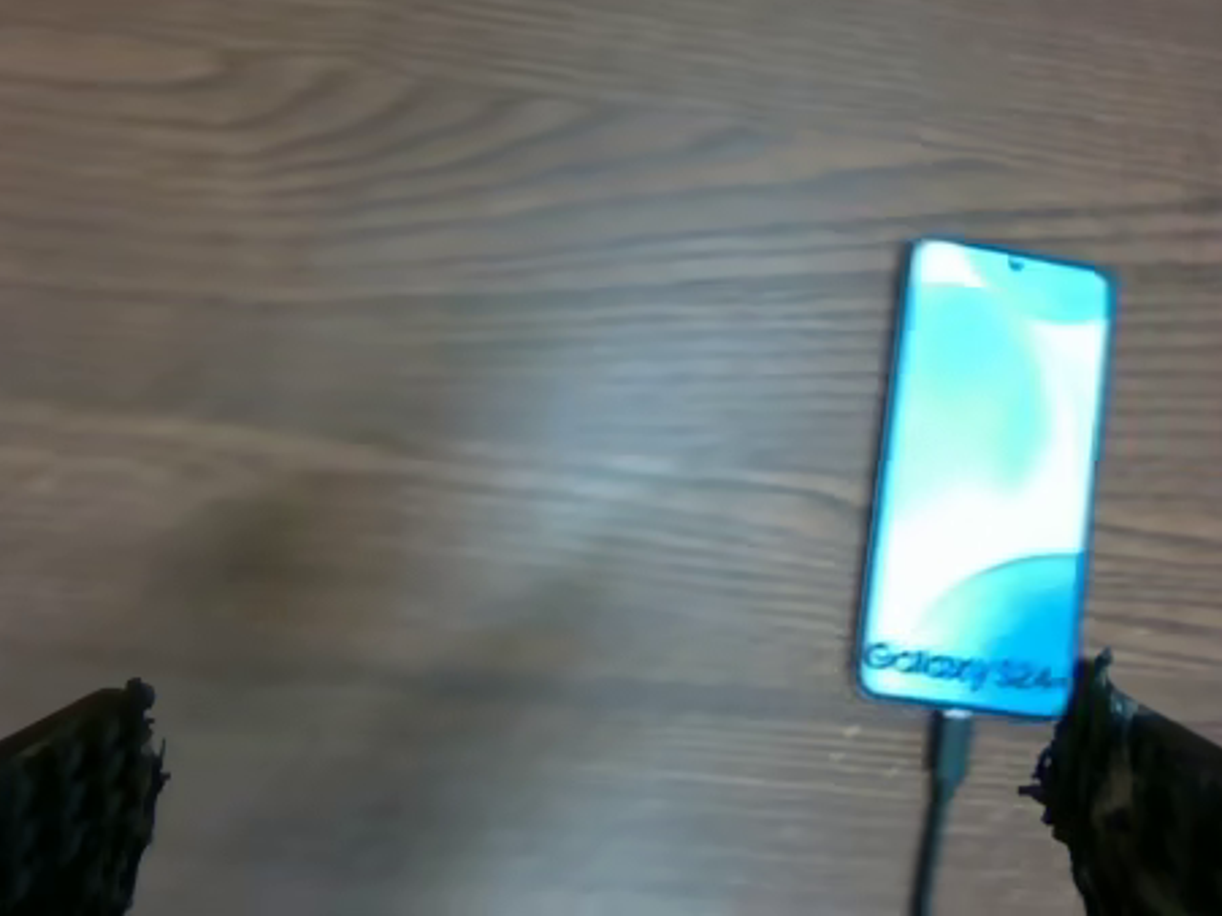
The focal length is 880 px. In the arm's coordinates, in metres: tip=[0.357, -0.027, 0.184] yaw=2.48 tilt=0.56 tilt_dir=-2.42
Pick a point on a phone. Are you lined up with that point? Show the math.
Phone: pixel (993, 426)
Where the gripper would land: (505, 586)
Gap right in the picture ≈ 0.165 m
Gap up in the picture ≈ 0.054 m
Picture right, in the arm's axes = (cos(yaw), sin(yaw)) = (cos(2.48), sin(2.48)) = (-0.789, 0.614)
Picture up, in the arm's axes = (-sin(yaw), cos(yaw)) = (-0.614, -0.789)
Move = gap right × picture right + gap up × picture up = 0.165 × (-0.789, 0.614) + 0.054 × (-0.614, -0.789) = (-0.163, 0.059) m
Goal = tip + move = (0.357, -0.027) + (-0.163, 0.059) = (0.194, 0.032) m
Distance to move = √((-0.163)² + 0.059²) = 0.173 m
Lined up (within 0.02 m)? 0.173 ≥ 0.02, so no
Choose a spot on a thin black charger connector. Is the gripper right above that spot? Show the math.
Thin black charger connector: pixel (949, 724)
Where the gripper would land: (505, 586)
Gap right in the picture ≈ 0.149 m
Gap up in the picture ≈ -0.046 m
Picture right, in the arm's axes = (cos(yaw), sin(yaw)) = (cos(2.48), sin(2.48)) = (-0.789, 0.614)
Picture up, in the arm's axes = (-sin(yaw), cos(yaw)) = (-0.614, -0.789)
Move = gap right × picture right + gap up × picture up = 0.149 × (-0.789, 0.614) + (-0.046) × (-0.614, -0.789) = (-0.089, 0.128) m
Goal = tip + move = (0.357, -0.027) + (-0.089, 0.128) = (0.268, 0.101) m
Distance to move = √((-0.089)² + 0.128²) = 0.156 m
Lined up (within 0.02 m)? 0.156 ≥ 0.02, so no
